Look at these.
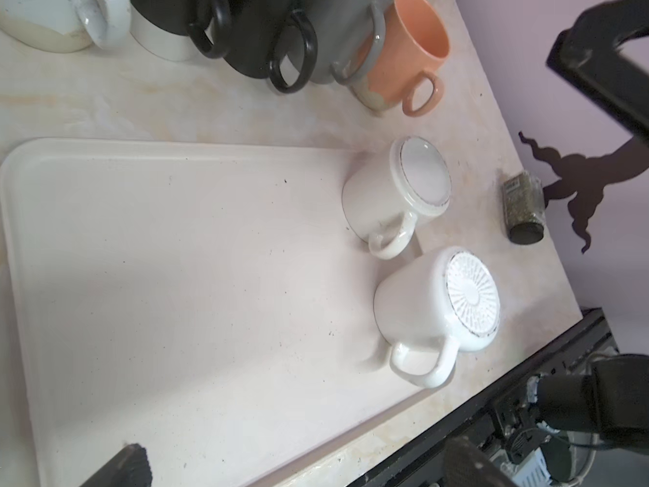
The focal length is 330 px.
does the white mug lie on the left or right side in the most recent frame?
left
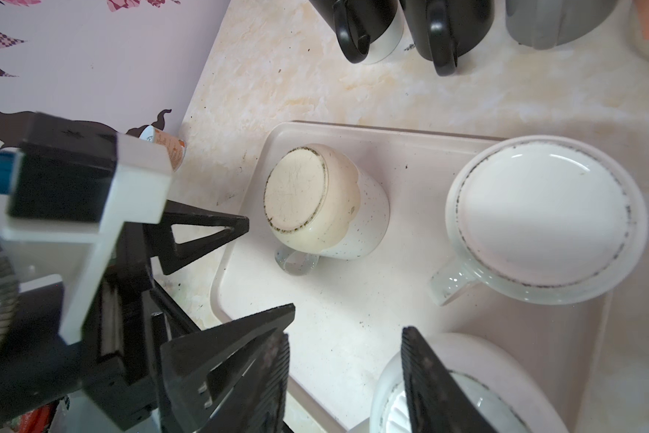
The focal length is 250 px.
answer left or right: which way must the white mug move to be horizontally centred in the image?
left
